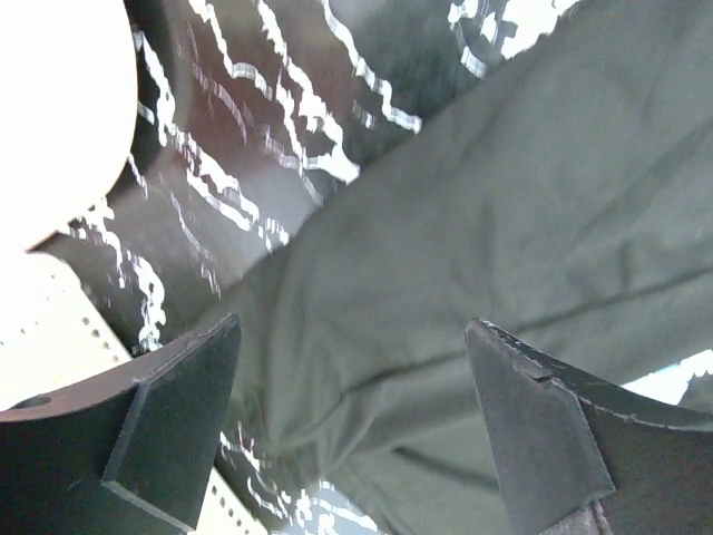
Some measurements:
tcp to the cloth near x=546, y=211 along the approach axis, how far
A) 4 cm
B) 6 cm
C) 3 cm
B
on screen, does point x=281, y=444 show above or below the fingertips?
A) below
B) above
A
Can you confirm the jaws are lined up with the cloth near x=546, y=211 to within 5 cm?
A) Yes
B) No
B
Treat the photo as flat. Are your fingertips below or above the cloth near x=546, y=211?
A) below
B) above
A
